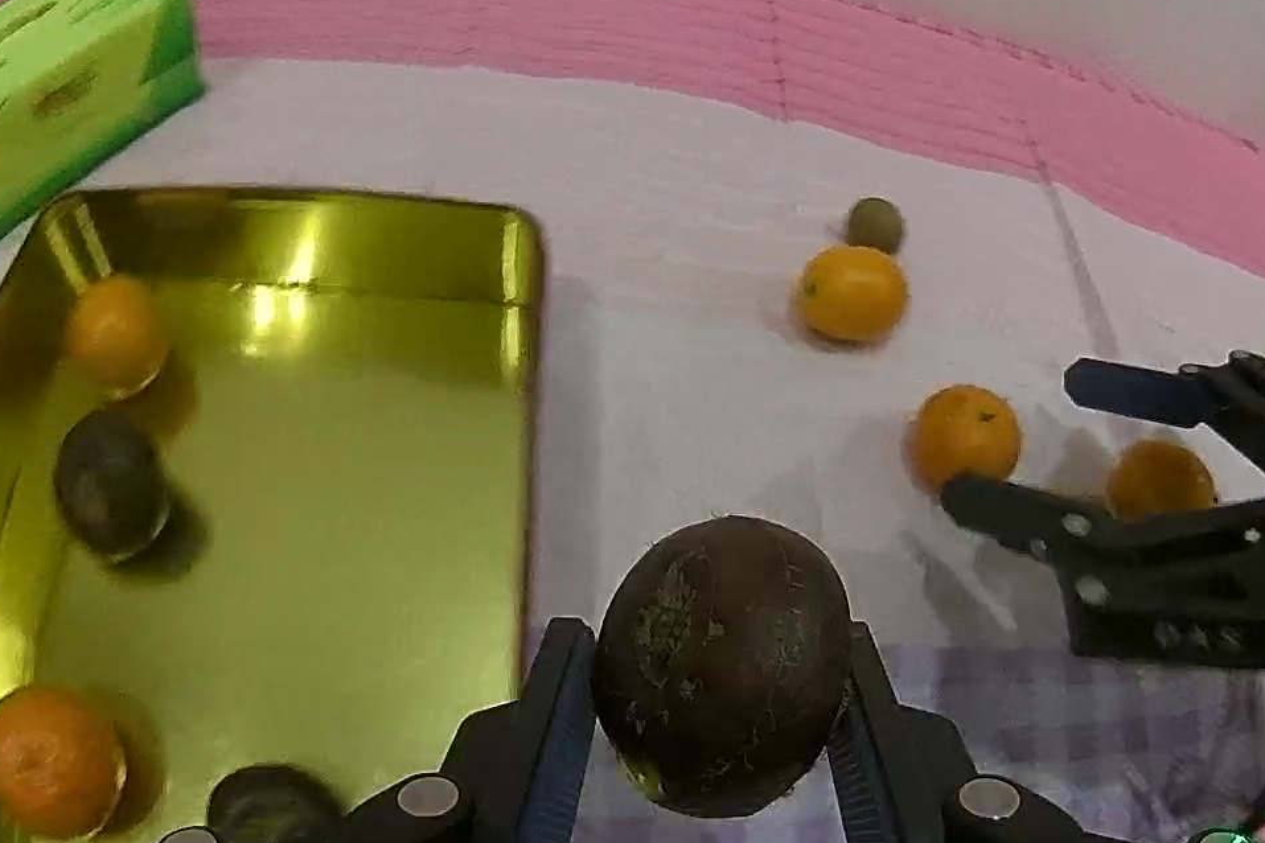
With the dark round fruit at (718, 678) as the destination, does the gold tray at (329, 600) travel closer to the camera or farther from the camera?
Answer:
Closer
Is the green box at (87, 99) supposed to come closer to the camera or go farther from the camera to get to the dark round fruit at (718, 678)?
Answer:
Closer
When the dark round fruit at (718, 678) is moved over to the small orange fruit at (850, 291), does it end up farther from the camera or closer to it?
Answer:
Farther
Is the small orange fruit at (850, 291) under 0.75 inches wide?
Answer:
No
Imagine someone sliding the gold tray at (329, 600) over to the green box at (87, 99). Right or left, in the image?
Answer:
Left
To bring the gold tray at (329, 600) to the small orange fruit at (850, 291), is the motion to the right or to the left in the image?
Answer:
Right
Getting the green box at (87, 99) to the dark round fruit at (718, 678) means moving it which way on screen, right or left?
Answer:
Right
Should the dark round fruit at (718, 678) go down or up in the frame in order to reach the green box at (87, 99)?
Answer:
Up
